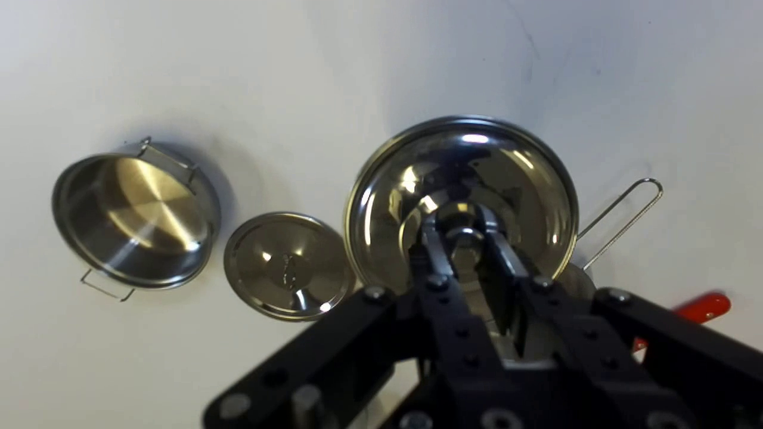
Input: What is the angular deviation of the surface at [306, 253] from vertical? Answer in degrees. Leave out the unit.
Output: 90
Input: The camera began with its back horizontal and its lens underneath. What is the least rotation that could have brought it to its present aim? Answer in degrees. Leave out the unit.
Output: 28
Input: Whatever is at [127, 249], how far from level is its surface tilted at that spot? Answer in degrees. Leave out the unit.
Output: 79
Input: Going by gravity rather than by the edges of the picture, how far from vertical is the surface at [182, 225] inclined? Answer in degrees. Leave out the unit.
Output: 89
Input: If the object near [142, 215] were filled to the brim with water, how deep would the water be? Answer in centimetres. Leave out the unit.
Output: 3.5
